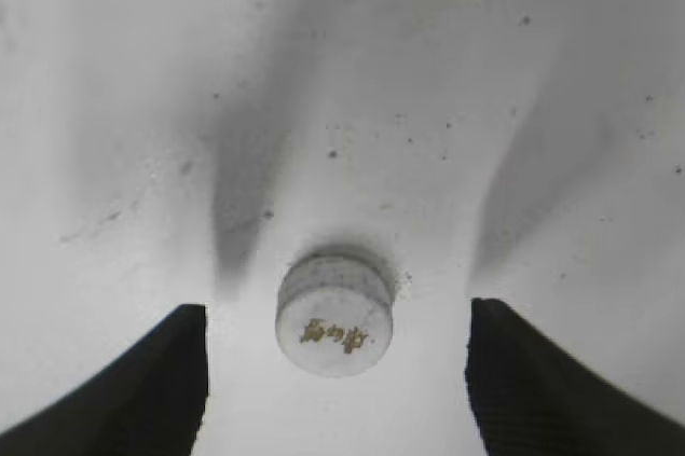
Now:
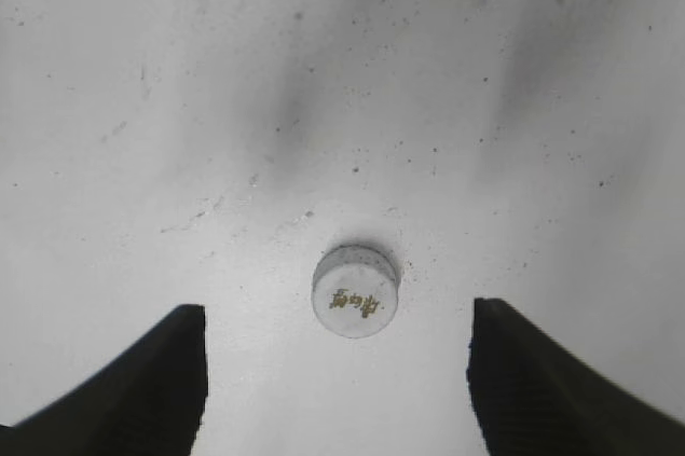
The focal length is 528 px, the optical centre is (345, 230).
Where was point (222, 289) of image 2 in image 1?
[154, 312]
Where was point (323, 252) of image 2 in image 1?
[289, 264]
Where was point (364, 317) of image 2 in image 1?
[347, 353]
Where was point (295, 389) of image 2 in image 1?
[259, 426]
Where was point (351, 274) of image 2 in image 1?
[328, 301]
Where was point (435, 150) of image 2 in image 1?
[447, 125]
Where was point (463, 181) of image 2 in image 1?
[485, 168]
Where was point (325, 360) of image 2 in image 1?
[296, 393]
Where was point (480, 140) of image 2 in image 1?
[513, 110]
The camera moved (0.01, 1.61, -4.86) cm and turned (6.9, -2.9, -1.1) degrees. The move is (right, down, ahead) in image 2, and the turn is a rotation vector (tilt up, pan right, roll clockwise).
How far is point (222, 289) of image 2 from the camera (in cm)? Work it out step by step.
Same point in image 1: (154, 312)
Lens distortion: small
With the camera's turn undone = (154, 312) rotated by (-6.9, 2.9, 1.1) degrees = (177, 373)
Disparity in y = 373 - 289 = 84 px
Pixels from centre = 373 - 230 = 143 px
Depth = (focal length · move down - pixels from centre · move ahead) / disparity = (528 · 1.61 - 143 · (-4.86)) / 84 = (850.08 - (-694.98)) / 84 = 1545.06 / 84 = 18.4 cm
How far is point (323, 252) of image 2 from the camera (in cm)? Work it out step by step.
Same point in image 1: (289, 264)
Lens distortion: small
With the camera's turn undone = (289, 264) rotated by (-6.9, 2.9, 1.1) degrees = (314, 328)
Disparity in y = 328 - 252 = 76 px
Pixels from centre = 328 - 230 = 98 px
Depth = (focal length · move down - pixels from centre · move ahead) / disparity = (528 · 1.61 - 98 · (-4.86)) / 76 = (850.08 - (-476.28)) / 76 = 1326.36 / 76 = 17.5 cm
